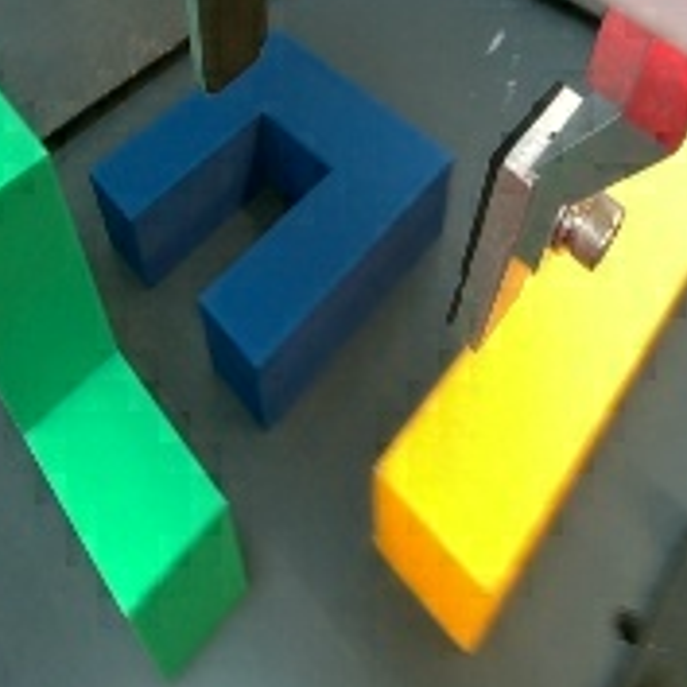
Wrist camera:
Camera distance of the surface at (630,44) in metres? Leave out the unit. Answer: 0.094
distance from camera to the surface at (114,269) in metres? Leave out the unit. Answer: 0.243
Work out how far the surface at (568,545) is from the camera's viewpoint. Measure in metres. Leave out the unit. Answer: 0.194
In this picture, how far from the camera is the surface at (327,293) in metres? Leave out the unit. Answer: 0.200
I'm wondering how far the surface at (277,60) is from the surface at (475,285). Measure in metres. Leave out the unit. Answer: 0.159
